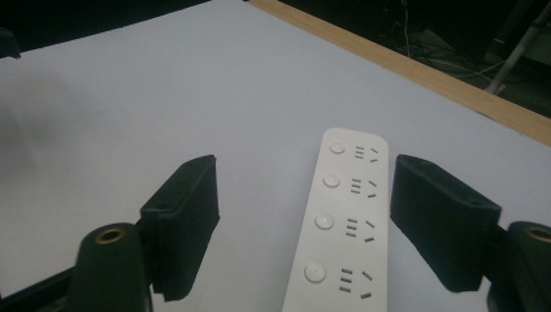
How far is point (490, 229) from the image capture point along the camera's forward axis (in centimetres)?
6.8

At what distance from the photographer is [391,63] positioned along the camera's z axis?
0.44 m

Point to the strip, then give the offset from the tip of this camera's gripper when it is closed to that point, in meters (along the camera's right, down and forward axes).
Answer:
[345, 221], offset (0.046, 0.043, 0.109)

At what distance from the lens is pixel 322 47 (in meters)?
0.47

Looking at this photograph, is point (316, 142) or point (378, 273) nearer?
point (378, 273)

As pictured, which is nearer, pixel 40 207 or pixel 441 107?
pixel 40 207

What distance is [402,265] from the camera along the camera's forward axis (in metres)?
0.23

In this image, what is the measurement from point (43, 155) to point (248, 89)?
25.0cm

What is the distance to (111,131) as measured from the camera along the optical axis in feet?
1.08

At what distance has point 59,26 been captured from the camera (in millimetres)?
481

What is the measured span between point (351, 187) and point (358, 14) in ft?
6.24

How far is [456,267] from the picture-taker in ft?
0.24

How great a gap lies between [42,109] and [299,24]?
432 mm

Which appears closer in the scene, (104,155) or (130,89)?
(104,155)

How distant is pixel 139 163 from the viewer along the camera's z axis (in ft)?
0.98

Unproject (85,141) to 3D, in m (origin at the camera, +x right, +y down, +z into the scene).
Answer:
(-0.215, -0.018, 0.319)

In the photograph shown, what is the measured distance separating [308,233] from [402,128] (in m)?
0.20

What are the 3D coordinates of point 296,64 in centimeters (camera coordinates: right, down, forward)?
(3.5, -14.3, 43.5)
